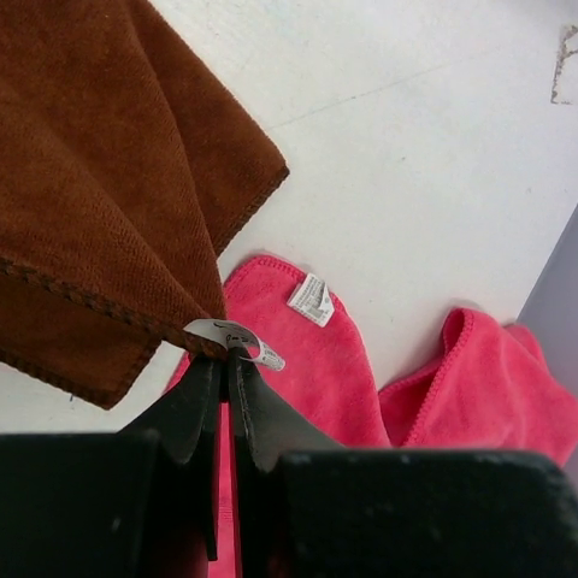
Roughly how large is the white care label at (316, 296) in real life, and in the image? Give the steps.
Real span ≈ 2.0 cm
Edge pixels: (304, 316), (325, 284)
Span in pixels = √((325 − 304)² + (316 − 284)²) = 38 px
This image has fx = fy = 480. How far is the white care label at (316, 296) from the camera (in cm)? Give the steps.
Distance from the camera = focal length × real span ÷ span in pixels = 480 × 2.0 ÷ 38 = 25.3 cm
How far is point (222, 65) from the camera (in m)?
0.20
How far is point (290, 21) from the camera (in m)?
0.20
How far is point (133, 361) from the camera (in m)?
0.20
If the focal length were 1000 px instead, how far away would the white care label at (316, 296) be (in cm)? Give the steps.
Distance from the camera = focal length × real span ÷ span in pixels = 1000 × 2.0 ÷ 38 = 52.6 cm
